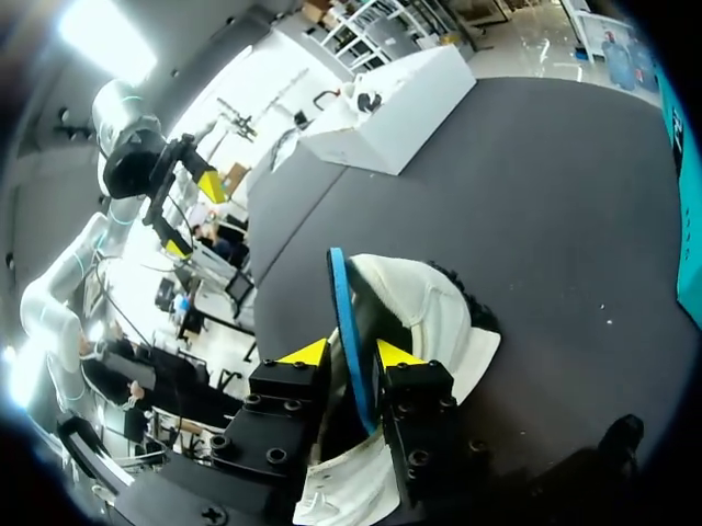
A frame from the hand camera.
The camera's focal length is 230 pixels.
Query: In this photo, does pixel (214, 225) lie less than 20 ft from the point the shot was taken from?
Result: Yes
Query: Give me the depth of the insole @ (346, 297).
Result: 0.3 ft
Query: how far away is pixel (382, 335) from the camera in this shot
Result: 0.4 ft
Query: Depth check: which is nearer the camera, pixel (205, 380) or pixel (285, 139)?
Result: Pixel (285, 139)
Query: Would you say pixel (252, 98) is behind pixel (405, 307), depth-wise, from the camera's view?
Result: Yes
